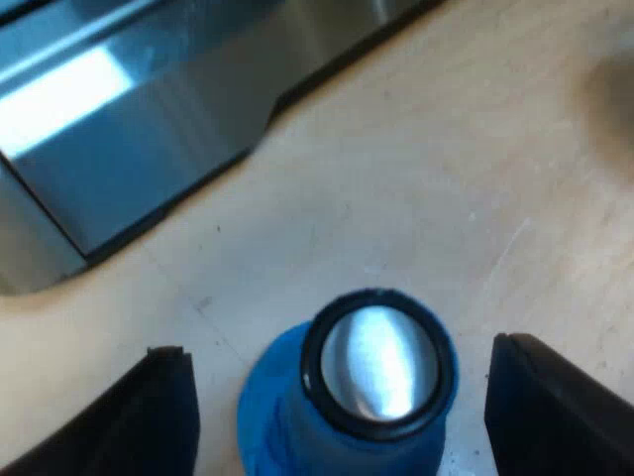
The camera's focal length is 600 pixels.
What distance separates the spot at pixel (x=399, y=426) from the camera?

About 8.8 cm.

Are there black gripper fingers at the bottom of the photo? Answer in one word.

Yes

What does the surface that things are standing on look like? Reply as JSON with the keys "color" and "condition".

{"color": "beige", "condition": "marked with small specks and scratches"}

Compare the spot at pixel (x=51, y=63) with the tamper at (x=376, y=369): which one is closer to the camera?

The tamper at (x=376, y=369) is closest.

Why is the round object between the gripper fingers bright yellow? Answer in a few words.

It isn't yellow; it's blue.

